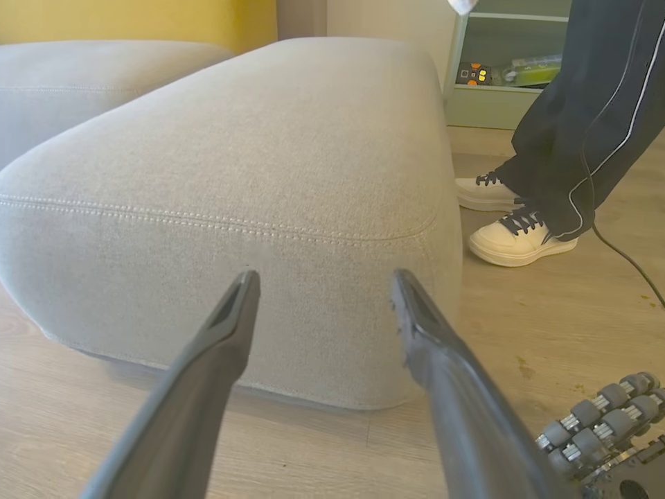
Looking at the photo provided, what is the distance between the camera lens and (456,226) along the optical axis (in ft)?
1.183

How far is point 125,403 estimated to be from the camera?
20.61 inches

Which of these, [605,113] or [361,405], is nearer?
[361,405]

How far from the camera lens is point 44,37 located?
3.801ft

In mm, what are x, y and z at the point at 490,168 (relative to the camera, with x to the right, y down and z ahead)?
(538, -276, 1153)

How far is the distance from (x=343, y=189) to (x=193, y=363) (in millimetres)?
255

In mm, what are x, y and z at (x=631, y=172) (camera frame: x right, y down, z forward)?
(1011, -259, 1108)

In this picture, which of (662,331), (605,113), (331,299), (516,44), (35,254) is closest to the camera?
(331,299)

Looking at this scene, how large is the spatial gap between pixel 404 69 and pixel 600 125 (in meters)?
0.355

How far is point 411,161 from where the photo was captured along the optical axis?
0.358 metres

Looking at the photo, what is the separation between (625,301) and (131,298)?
872 millimetres

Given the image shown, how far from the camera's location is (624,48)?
1.543 ft

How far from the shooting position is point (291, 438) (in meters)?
0.484

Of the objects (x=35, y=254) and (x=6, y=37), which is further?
(x=6, y=37)

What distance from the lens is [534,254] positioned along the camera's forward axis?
75.3 cm

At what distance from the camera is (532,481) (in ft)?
0.173

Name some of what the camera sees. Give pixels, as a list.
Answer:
- black cable (655, 290)

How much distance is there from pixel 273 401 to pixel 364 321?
29.8 centimetres
